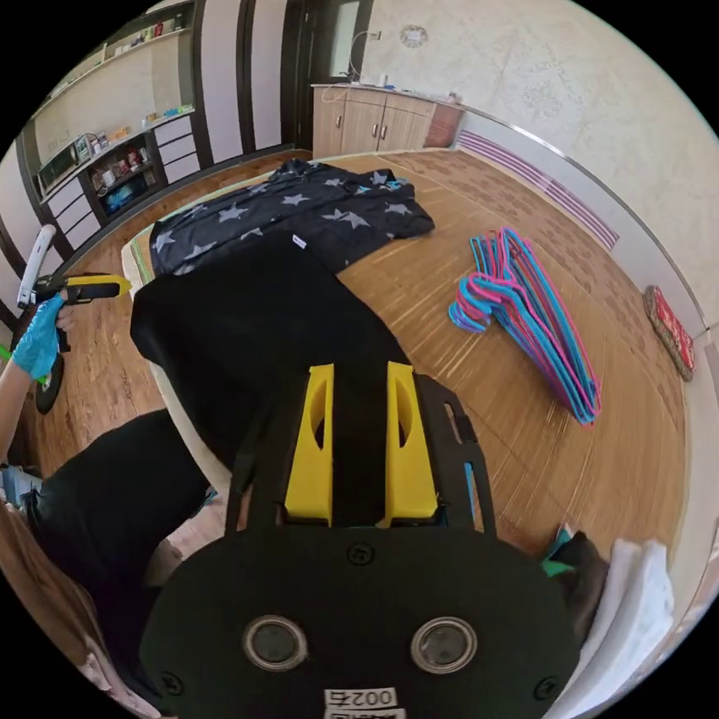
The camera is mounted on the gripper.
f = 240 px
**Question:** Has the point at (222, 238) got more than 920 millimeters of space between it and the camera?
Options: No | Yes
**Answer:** No

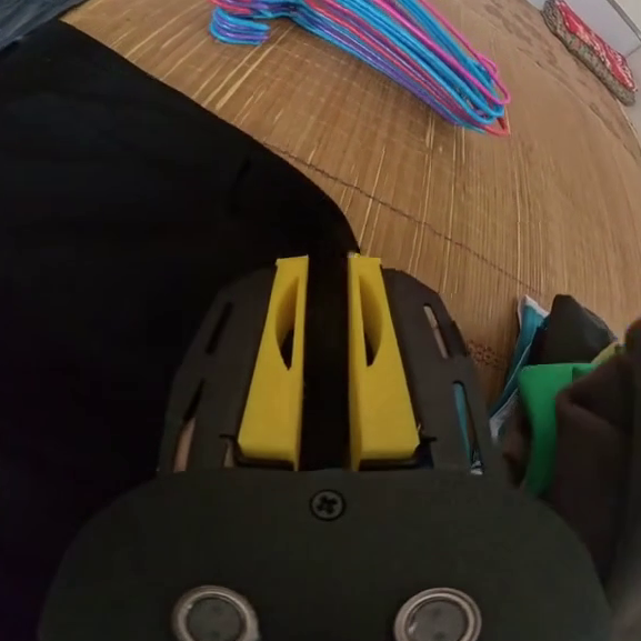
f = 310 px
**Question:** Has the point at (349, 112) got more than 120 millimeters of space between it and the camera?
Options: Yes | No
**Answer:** Yes

